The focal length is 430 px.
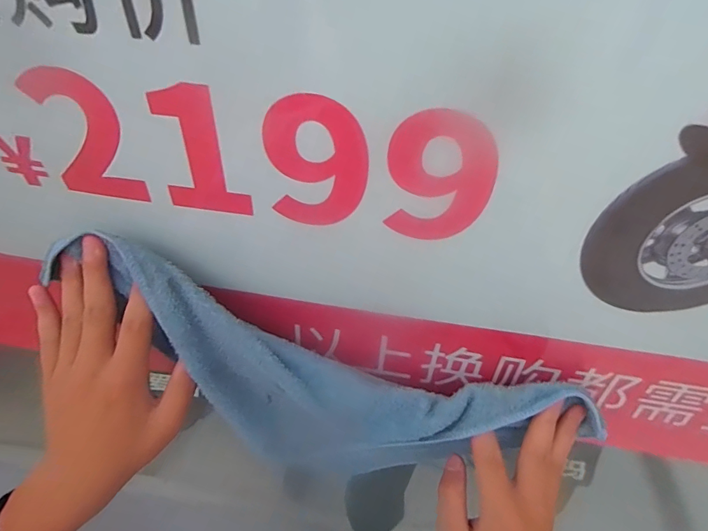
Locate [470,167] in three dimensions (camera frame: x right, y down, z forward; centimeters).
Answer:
(6.2, -5.3, 23.1)

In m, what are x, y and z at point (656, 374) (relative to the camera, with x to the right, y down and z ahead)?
(0.224, 0.080, 0.319)

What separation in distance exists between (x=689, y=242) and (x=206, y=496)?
1.839 meters

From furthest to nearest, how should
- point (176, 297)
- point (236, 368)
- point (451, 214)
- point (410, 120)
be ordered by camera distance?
point (236, 368), point (176, 297), point (451, 214), point (410, 120)

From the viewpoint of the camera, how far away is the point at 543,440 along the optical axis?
31.7cm

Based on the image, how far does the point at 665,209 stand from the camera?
0.754 ft

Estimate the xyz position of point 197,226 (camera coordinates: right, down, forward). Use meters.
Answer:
(-0.192, -0.047, 0.526)

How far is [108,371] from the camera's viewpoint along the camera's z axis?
0.289 metres

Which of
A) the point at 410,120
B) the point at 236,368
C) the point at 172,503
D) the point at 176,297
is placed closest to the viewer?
the point at 410,120

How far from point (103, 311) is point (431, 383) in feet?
0.839

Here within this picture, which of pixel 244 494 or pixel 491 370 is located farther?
pixel 244 494

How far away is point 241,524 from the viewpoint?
5.295 ft

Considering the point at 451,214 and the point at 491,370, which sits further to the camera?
the point at 491,370

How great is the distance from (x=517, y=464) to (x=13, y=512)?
0.366 meters

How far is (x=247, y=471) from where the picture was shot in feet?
5.489

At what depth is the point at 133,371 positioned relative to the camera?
0.289 m

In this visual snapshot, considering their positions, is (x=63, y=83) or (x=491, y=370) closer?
(x=63, y=83)

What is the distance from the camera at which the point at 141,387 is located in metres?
0.295

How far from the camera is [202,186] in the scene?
0.265 meters

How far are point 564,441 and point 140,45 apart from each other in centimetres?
46.1

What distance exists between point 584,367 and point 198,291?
288mm

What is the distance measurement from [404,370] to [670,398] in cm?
20.3

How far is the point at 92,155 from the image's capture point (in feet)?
0.855
